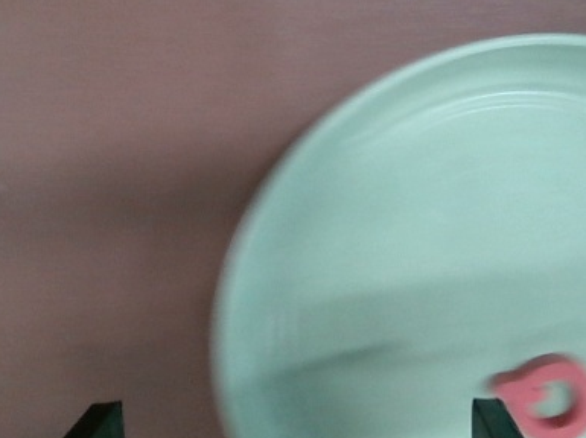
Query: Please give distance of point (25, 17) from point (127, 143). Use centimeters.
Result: 5.1 centimetres
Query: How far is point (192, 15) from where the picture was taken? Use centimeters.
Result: 19.0 centimetres
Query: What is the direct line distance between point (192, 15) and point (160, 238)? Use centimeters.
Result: 7.5 centimetres
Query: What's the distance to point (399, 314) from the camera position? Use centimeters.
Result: 20.3 centimetres
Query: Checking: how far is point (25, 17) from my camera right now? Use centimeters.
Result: 19.4 centimetres
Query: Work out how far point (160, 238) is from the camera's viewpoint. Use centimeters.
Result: 20.7 centimetres
